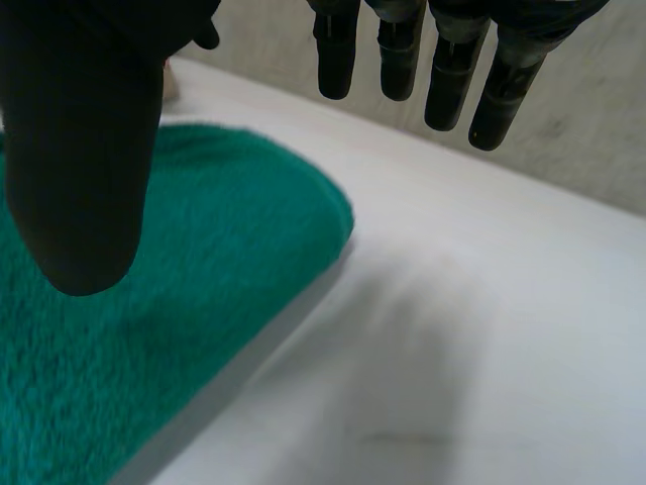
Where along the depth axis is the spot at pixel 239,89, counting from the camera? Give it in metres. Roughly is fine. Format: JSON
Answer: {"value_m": 0.69}
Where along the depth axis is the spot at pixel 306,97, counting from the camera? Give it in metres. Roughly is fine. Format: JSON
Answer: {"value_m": 0.73}
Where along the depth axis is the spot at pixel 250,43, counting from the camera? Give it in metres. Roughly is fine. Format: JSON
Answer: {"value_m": 0.76}
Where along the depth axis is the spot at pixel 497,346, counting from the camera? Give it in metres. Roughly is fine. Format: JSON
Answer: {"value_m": 0.23}
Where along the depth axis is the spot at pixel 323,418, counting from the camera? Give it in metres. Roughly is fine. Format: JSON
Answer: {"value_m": 0.17}
